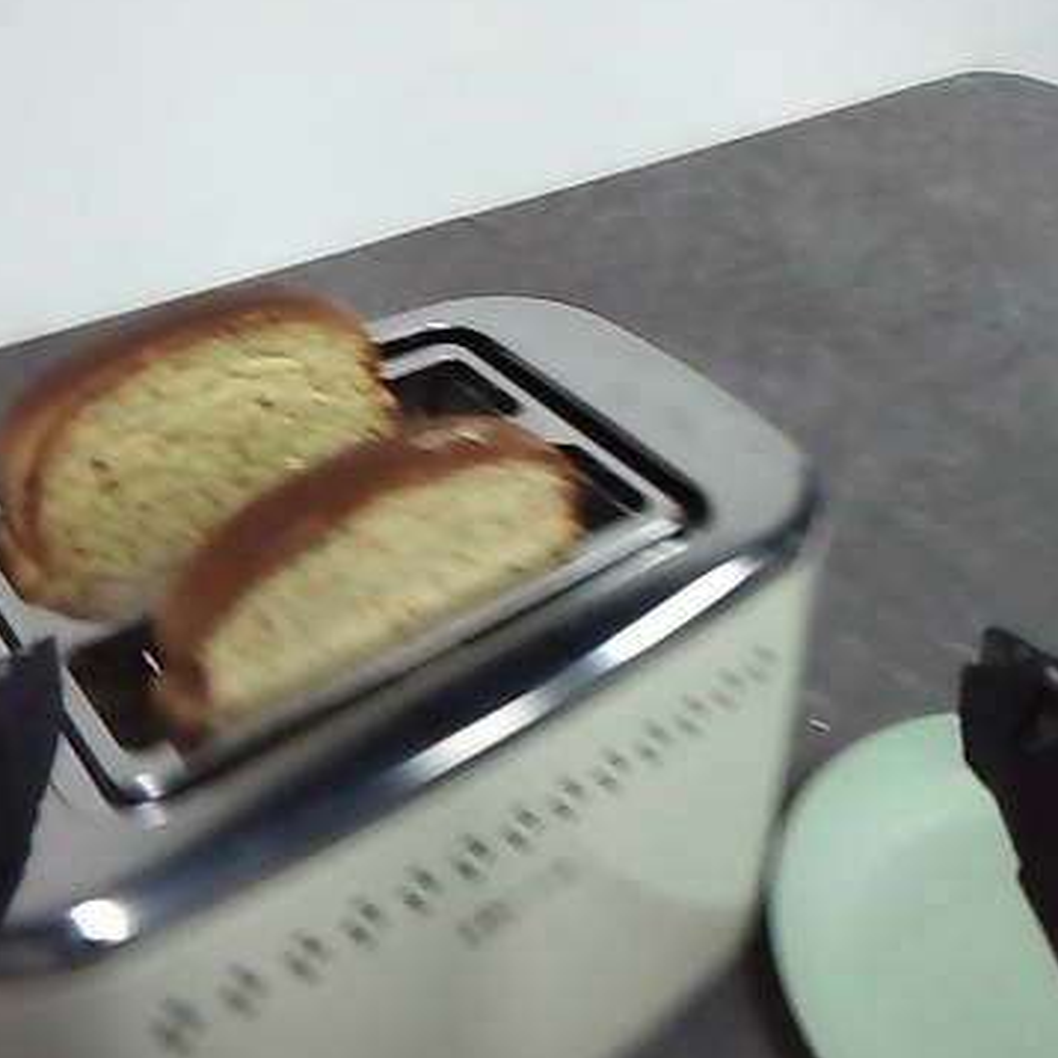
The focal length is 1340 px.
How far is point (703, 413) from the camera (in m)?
0.379
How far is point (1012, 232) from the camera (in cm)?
90.3
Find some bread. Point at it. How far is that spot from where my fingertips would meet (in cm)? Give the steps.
Where the fingertips would meet: at (518, 680), depth ≈ 13.3 cm
Bread: at (173, 422), depth ≈ 33.9 cm
Ahead = object depth - fingertip depth = 33.9 - 13.3 = 20.6 cm
Right of the fingertips ≈ -8.7 cm
Down from the fingertips ≈ -2.3 cm
Distance = √(ahead² + right² + down²) = √(20.6² + (-8.7)² + (-2.3)²) = 22.5 cm
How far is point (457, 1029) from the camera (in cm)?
33.6
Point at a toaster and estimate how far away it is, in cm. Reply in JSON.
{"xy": [416, 893], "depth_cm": 29.6}
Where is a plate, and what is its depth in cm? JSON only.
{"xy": [923, 982], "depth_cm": 42.9}
